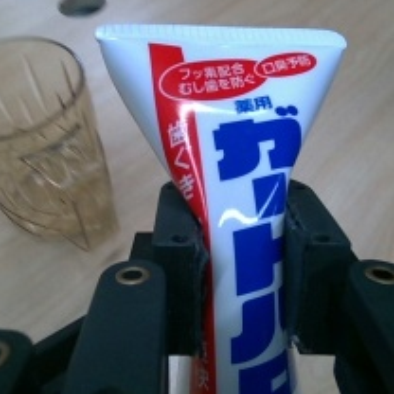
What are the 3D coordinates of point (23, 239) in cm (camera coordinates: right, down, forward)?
(-11.3, 2.8, 26.6)

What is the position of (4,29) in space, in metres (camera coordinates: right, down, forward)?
(-0.189, -0.164, 0.394)

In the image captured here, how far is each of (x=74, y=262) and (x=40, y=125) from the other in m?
0.10

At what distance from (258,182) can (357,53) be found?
335 mm

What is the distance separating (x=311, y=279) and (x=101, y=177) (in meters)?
0.18

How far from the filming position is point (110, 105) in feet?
1.09

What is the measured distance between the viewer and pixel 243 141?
86mm

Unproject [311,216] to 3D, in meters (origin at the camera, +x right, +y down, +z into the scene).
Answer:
(0.024, 0.004, 0.087)

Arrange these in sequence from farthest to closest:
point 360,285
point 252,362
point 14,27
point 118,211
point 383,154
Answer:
point 14,27
point 383,154
point 118,211
point 252,362
point 360,285

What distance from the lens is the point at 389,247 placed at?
0.26 metres

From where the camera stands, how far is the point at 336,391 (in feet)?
0.70

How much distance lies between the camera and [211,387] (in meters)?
0.09

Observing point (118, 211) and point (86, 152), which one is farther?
point (118, 211)

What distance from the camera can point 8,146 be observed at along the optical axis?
7.39 inches

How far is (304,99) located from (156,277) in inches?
1.93

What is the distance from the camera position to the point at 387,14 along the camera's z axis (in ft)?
1.32

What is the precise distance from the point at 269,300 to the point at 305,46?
0.06 meters

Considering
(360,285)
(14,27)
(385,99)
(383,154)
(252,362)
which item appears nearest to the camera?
(360,285)

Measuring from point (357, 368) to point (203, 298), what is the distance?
1.22 inches

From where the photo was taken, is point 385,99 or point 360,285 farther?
point 385,99

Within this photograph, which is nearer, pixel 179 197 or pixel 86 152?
pixel 179 197

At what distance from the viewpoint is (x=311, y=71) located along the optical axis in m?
0.09

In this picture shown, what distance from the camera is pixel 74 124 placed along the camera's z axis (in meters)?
0.20
